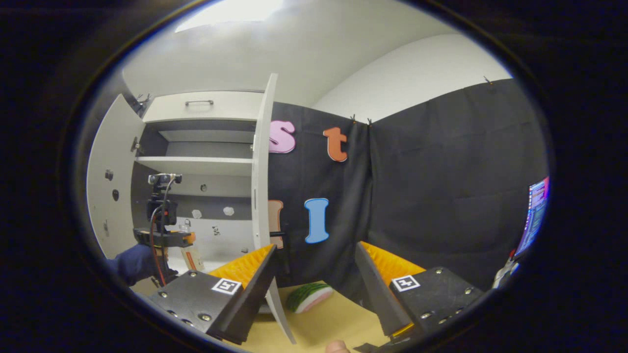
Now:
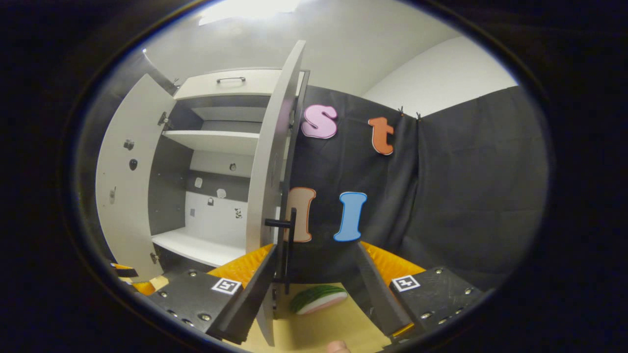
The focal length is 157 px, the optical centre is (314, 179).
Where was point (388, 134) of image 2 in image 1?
[342, 142]
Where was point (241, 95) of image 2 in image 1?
[211, 120]
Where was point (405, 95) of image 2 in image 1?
[354, 103]
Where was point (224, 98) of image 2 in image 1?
[193, 122]
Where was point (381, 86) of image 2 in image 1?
[331, 95]
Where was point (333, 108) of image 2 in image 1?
[291, 122]
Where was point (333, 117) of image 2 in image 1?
[292, 132]
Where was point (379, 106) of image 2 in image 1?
[333, 116]
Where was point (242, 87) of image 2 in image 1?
[211, 110]
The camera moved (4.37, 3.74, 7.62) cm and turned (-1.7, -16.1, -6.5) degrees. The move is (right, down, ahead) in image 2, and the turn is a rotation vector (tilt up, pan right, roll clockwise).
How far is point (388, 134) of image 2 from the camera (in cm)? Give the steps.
Match in image 1: (342, 142)
Lens distortion: too large to triangulate
Estimated depth ≈ 84.0 cm
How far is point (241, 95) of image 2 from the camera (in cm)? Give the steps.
Match in image 1: (211, 120)
Lens distortion: too large to triangulate
Estimated depth ≈ 39.8 cm
